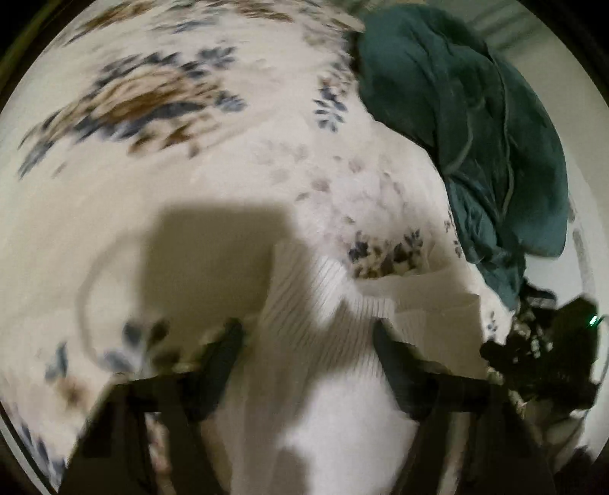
depth from camera for the surface at 129,146
Its depth is about 13 centimeters.

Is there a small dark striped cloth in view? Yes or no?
no

Which lies at a shorter distance from the camera: the surface at 135,216 or the surface at 179,93?
The surface at 135,216 is closer to the camera.

Is the gap between the camera and the floral bedsheet at 190,171 smaller than 9 centimeters? Yes or no?
no

